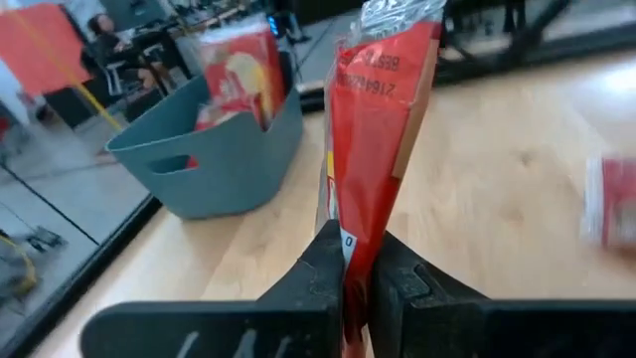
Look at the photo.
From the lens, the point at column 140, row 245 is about 40 centimetres away.
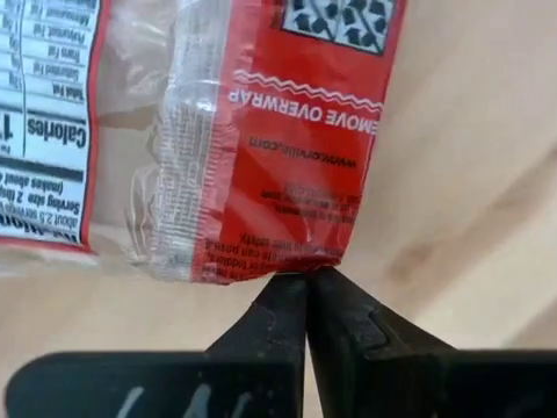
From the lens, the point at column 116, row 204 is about 9 centimetres away.
